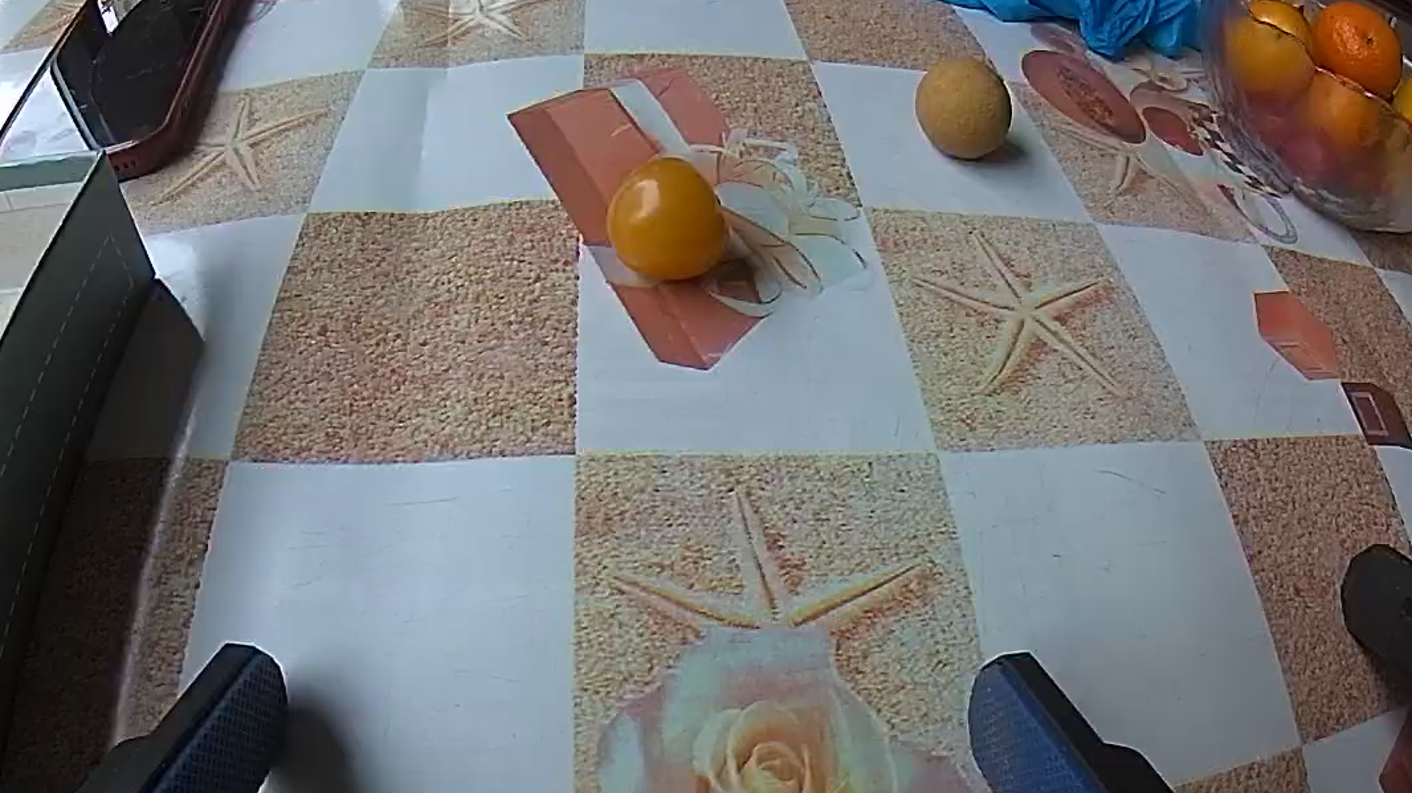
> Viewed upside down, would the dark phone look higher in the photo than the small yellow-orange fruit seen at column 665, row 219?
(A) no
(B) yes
A
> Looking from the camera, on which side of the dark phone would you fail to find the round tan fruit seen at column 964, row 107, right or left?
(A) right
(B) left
B
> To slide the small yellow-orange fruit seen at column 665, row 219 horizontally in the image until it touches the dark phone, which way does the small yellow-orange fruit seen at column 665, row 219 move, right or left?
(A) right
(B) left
B
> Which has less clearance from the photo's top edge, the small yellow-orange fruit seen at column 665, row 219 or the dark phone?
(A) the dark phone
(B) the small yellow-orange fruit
A
